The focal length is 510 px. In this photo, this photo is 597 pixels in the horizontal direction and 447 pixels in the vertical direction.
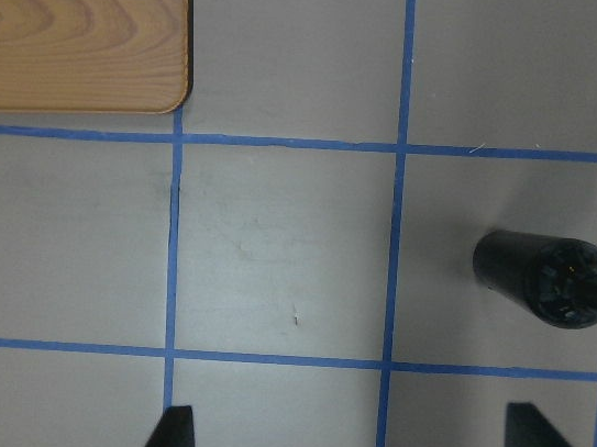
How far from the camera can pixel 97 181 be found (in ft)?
1.833

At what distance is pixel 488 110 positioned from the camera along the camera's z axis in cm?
53.8

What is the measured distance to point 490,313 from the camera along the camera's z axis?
55.0cm

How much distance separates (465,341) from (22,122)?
53.8cm

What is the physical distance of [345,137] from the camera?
0.545 m

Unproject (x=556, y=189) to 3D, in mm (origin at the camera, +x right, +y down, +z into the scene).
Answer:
(277, -37, 539)

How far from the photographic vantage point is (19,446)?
57.9cm

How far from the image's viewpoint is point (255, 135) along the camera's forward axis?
1.801ft

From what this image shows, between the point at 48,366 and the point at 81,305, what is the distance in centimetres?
8.0

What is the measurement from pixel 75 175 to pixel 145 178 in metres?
0.077

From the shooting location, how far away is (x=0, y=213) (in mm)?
565

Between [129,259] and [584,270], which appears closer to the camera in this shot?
[584,270]

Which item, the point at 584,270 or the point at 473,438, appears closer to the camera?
the point at 584,270

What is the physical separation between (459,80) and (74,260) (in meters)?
0.460

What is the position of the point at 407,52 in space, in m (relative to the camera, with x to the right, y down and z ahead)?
(0.115, -0.181, 0.538)

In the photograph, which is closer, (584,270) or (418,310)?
(584,270)

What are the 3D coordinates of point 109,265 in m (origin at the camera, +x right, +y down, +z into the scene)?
(-0.208, 0.046, 0.563)

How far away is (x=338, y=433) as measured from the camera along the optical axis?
0.564 metres

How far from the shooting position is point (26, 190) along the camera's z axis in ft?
1.844

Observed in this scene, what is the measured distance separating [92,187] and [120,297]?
0.407ft

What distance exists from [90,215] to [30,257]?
3.27 inches
